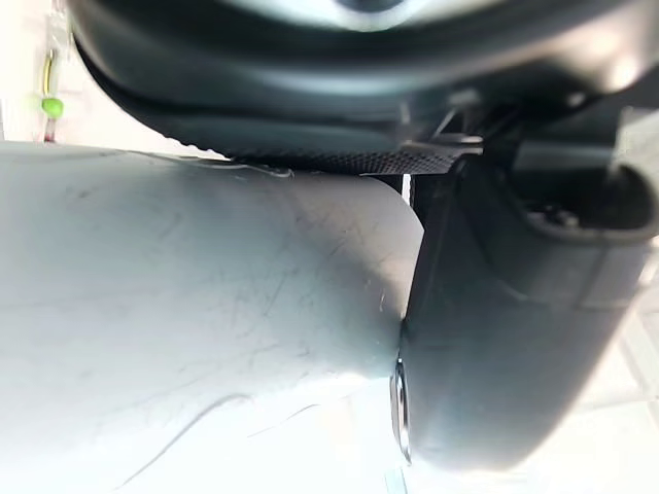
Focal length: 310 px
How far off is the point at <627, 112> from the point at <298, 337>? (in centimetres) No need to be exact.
7 centimetres
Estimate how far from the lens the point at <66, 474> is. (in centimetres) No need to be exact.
5 centimetres
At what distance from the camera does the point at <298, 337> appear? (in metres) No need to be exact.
0.07 metres
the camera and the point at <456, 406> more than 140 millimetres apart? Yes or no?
no
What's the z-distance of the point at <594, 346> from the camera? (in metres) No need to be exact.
0.05 metres
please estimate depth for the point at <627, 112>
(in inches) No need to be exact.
2 inches
